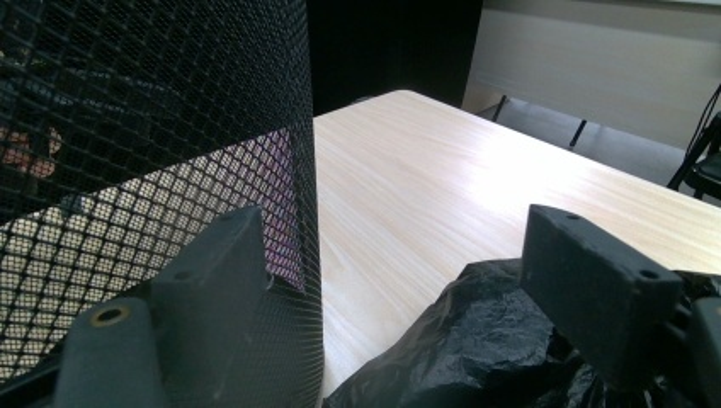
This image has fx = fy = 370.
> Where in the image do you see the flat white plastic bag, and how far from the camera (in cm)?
Not in this picture.
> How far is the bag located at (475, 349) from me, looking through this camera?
Roughly 17.4 centimeters.
